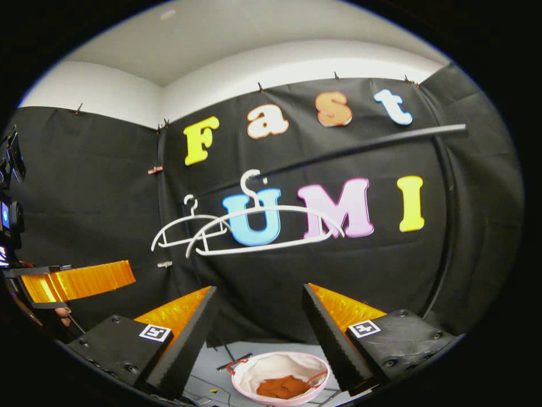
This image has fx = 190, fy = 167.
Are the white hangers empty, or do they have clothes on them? They're empty.
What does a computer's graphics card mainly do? It processes and produces the images that are shown on the screen.
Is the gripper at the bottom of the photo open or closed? It's open.
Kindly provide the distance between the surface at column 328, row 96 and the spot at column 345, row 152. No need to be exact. 40 cm
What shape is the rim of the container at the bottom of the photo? Round or oval.
